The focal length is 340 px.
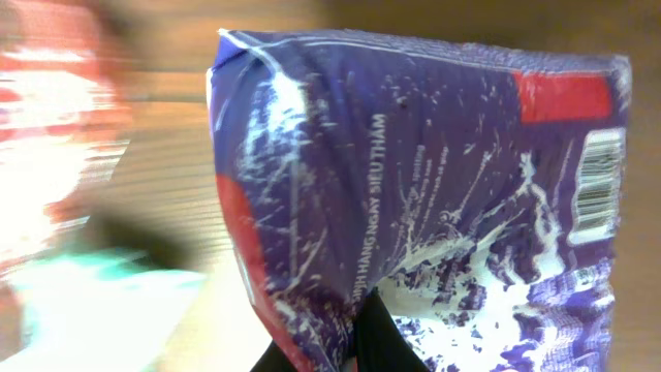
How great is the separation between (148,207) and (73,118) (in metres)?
0.053

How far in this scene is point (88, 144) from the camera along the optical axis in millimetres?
159

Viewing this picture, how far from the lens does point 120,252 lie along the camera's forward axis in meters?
0.172

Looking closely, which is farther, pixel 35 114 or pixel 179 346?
pixel 179 346

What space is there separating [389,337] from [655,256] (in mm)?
174

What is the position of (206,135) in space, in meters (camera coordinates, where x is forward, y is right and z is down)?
(0.156, -0.057, -0.023)

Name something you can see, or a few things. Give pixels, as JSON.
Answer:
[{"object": "barcode", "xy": [598, 186]}]

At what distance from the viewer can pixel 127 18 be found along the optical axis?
146 millimetres

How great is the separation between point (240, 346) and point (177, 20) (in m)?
0.165

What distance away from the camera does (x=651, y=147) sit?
147 mm

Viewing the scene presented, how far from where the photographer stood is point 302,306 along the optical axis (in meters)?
0.067

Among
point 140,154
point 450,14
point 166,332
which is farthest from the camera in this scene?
point 166,332

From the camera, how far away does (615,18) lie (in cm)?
13.7

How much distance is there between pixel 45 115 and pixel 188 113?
2.74 inches

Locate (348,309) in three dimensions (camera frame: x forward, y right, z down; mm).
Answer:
(72, 5, 27)

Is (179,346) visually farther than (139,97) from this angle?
Yes

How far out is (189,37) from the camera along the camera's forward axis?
14.6 cm

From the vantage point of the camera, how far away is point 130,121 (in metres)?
0.156
